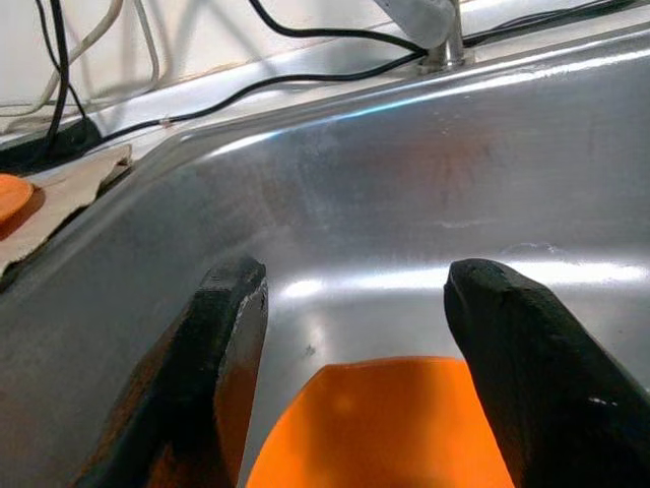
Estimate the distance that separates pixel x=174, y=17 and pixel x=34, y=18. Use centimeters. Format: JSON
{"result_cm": 15.4}
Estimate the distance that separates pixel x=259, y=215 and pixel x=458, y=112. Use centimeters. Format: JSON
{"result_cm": 18.7}
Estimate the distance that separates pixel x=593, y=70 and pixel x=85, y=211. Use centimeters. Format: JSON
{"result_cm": 36.4}
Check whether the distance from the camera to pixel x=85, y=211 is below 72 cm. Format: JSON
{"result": true}
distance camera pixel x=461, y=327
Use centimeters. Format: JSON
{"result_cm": 9.4}
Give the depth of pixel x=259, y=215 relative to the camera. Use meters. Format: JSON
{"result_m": 0.367}
